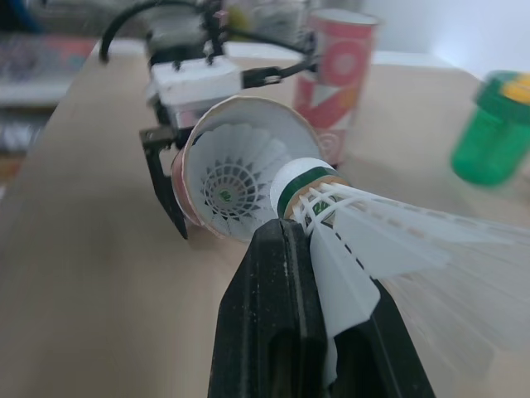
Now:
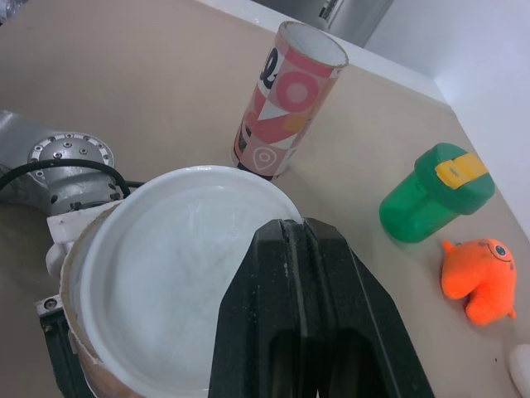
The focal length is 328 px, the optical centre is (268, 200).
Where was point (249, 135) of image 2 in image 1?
hidden
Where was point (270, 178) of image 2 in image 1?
[335, 166]
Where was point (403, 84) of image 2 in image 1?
[408, 64]
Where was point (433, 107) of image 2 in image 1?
[446, 73]
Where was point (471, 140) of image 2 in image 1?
hidden
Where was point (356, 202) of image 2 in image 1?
[425, 166]
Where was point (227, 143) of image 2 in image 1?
hidden
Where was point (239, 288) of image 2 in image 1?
on the gripper
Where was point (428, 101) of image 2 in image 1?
[438, 70]
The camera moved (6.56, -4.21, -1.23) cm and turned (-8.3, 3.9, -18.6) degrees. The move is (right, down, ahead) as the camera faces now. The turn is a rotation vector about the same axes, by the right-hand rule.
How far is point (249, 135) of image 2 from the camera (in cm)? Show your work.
Match in image 1: hidden, so can't triangulate
Depth ≈ 33.8 cm
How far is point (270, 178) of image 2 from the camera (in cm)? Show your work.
Match in image 1: (335, 166)
Lens distortion: small
Corrected for the turn = (335, 166) rotated by (8.3, -3.9, 18.6) degrees = (329, 139)
Shift in x = 329 - 270 = 59 px
Pixels from centre = 329 - 268 = 61 px
Depth = (focal length · move right - pixels from centre · move ahead) / shift = (328 · 6.56 - 61 · (-1.23)) / 59 = (2151.68 - (-75.03)) / 59 = 2226.71 / 59 = 37.7 cm
